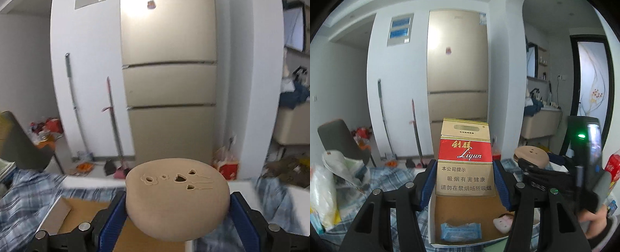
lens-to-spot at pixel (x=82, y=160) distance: 177.5 centimetres
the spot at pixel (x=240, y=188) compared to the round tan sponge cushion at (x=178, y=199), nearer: The round tan sponge cushion at (x=178, y=199)
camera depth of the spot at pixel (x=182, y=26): 77.0 centimetres
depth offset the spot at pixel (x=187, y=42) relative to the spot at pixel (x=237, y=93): -35.2 centimetres
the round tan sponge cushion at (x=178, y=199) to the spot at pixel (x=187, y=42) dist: 87.6 centimetres
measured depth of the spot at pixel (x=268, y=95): 91.3 centimetres
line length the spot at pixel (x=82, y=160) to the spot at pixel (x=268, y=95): 191.4 centimetres
